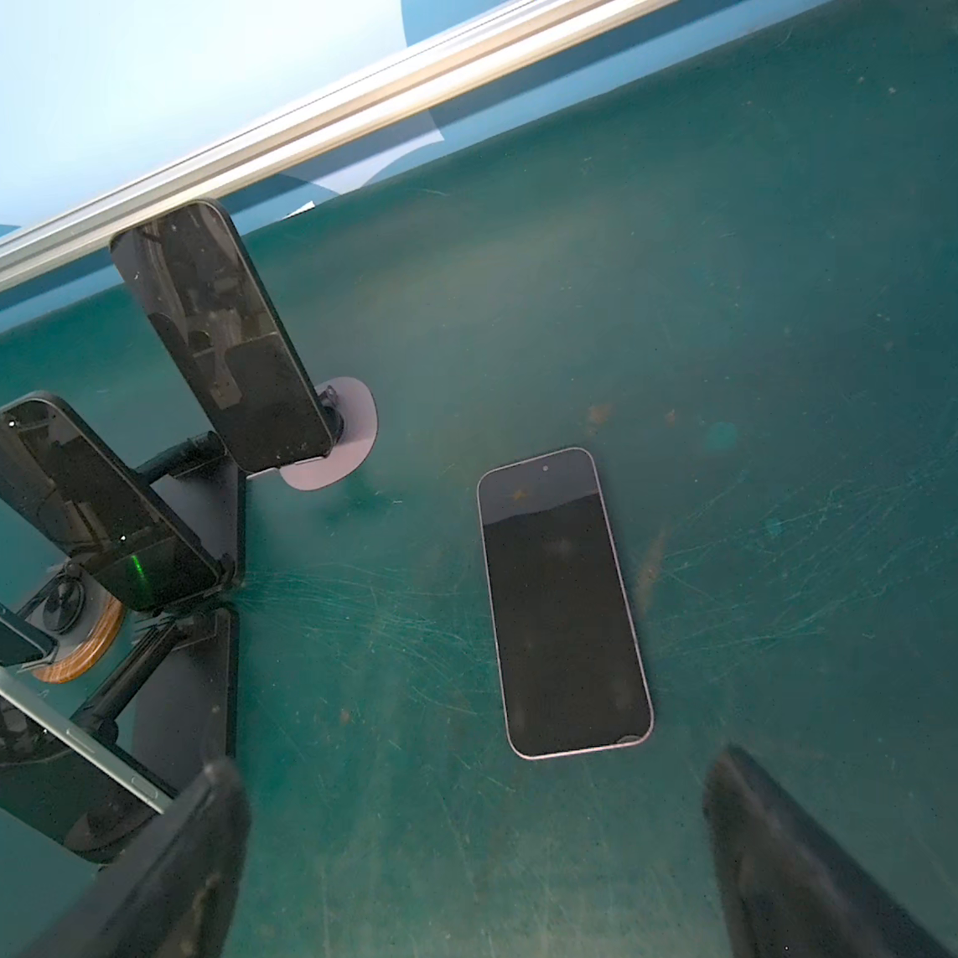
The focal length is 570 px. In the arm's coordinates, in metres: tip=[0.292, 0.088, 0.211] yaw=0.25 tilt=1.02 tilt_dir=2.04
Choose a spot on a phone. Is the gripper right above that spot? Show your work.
Phone: at (574, 686)
Spot straight below the gripper: (605, 795)
Offset right in the image ≈ -0.009 m
Offset up in the image ≈ 0.045 m
Image right, in the arm's axes = (cos(yaw), sin(yaw)) = (cos(0.25), sin(0.25)) = (0.969, 0.247)
Image up, in the arm's axes = (-sin(yaw), cos(yaw)) = (-0.247, 0.969)
Move = offset right × image right + offset up × image up = -0.009 × (0.969, 0.247) + 0.045 × (-0.247, 0.969) = (-0.020, 0.041) m
New position = tip + move = (0.292, 0.088) + (-0.020, 0.041) = (0.272, 0.129) m
Length of the move = √((-0.020)² + 0.041²) = 0.046 m
Lined up (within 0.02 m)? 0.046 ≥ 0.02, so no
